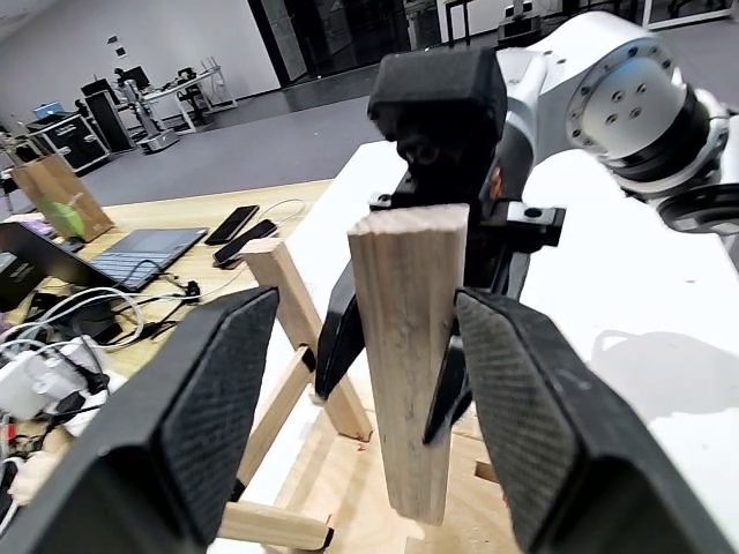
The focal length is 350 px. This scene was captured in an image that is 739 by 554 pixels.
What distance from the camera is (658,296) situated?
1.334ft

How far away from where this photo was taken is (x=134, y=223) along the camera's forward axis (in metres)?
1.173

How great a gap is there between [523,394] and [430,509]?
16.1cm

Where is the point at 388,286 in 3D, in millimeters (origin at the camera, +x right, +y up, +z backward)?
(8, 0, -125)

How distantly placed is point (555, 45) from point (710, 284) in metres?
0.372

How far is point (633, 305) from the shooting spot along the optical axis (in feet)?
1.340

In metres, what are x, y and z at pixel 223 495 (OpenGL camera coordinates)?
(-0.028, -0.041, -0.069)

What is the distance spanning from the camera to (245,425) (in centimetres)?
7.9

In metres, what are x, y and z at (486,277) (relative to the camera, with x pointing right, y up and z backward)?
(0.051, 0.004, -0.147)

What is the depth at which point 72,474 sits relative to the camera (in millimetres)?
44

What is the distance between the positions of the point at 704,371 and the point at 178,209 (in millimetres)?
1294

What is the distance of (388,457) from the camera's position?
17.2 centimetres

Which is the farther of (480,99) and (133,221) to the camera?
(133,221)

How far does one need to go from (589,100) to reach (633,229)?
38.8 cm

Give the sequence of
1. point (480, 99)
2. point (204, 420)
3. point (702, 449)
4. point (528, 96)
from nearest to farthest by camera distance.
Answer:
1. point (204, 420)
2. point (480, 99)
3. point (528, 96)
4. point (702, 449)

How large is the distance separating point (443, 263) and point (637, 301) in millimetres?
414

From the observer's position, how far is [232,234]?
0.854m

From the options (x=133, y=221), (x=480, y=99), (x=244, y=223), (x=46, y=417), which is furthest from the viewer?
(x=133, y=221)

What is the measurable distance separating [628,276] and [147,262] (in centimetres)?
96.7

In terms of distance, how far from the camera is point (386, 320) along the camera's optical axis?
0.131 metres

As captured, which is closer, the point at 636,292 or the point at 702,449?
the point at 702,449

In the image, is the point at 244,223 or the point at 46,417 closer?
the point at 46,417

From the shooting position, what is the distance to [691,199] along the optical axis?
23.8 centimetres
